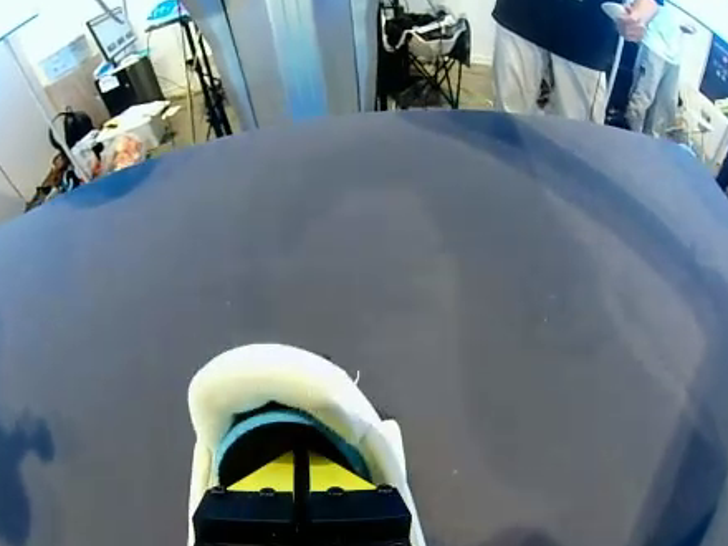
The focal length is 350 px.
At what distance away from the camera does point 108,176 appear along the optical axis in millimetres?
353

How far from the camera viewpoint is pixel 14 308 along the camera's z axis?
0.232 m

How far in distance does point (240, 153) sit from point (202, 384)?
0.331m

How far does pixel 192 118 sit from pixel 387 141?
7.646 ft

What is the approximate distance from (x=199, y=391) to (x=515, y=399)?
184 mm

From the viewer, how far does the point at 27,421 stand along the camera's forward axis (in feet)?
0.536

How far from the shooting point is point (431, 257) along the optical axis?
0.257 metres

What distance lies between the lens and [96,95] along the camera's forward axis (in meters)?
1.774

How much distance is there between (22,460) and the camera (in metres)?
0.142

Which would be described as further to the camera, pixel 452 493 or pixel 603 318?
pixel 603 318

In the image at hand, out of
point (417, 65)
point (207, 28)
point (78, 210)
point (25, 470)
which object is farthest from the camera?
point (417, 65)

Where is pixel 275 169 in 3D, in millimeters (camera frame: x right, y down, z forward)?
(-83, -103, 326)

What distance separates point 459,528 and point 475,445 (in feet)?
0.158

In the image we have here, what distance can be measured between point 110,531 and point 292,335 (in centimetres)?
18.3

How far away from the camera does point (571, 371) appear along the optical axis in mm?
201

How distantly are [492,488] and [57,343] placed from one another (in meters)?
0.346

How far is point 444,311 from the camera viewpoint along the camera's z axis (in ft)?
0.750

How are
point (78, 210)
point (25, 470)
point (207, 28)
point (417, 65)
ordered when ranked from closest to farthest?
point (25, 470) < point (78, 210) < point (207, 28) < point (417, 65)

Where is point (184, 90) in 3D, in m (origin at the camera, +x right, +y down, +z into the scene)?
(-1.372, -1.568, 2.322)

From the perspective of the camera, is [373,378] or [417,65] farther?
[417,65]

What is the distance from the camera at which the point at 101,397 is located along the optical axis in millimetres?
184

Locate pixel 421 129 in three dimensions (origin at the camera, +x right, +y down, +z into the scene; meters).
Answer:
(0.068, -0.161, 0.369)

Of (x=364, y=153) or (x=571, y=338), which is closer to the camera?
(x=571, y=338)
